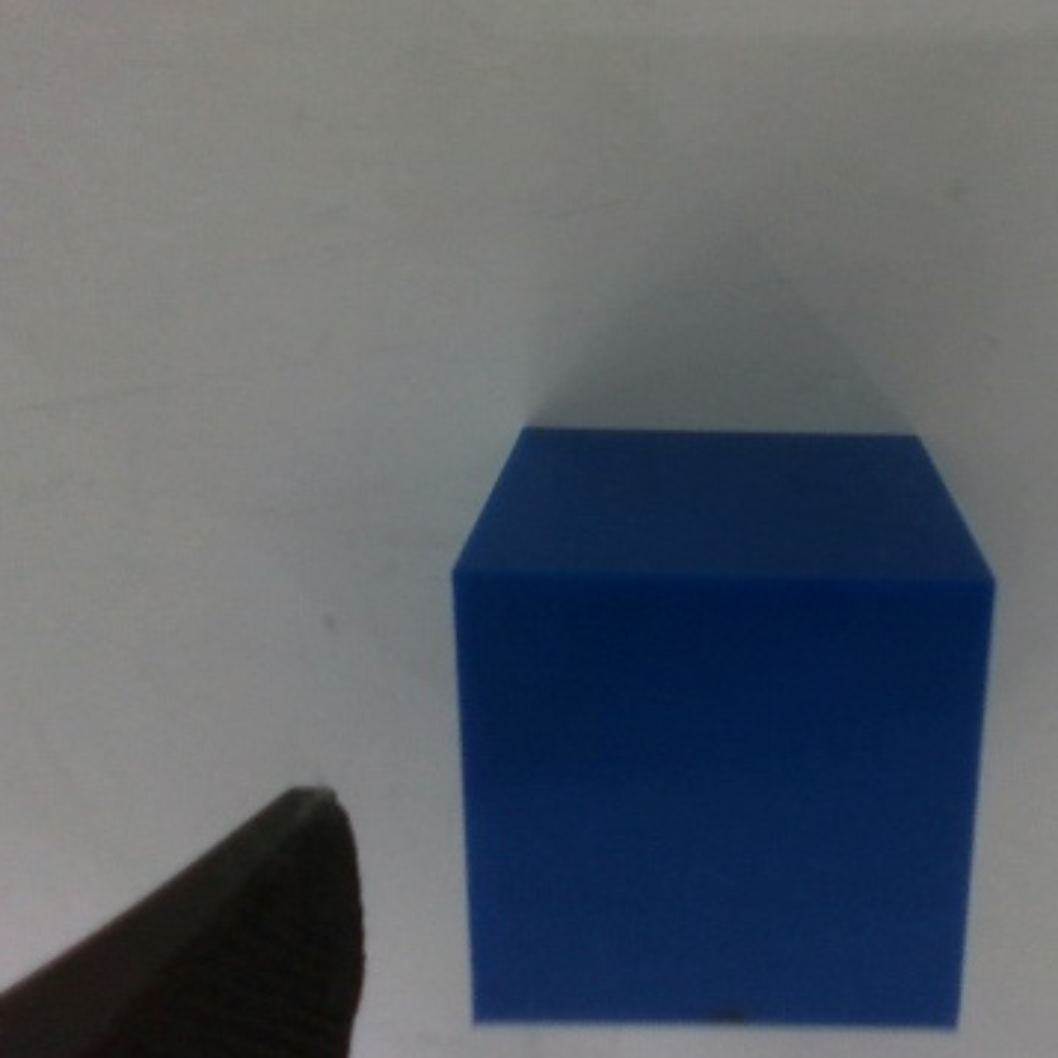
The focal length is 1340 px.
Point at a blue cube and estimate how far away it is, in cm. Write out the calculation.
Location: (727, 582)
Endpoints: (462, 725), (978, 729)
Size in the image = sqrt((978 - 462)^2 + (729 - 725)^2) = 516 px
True size: about 5.3 cm
Distance = focal length * true size / size in the image = 1340 * 5.3 / 516 = 13.8 cm
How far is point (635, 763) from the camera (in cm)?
13.9
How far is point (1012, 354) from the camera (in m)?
0.17
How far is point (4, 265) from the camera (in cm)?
16.6
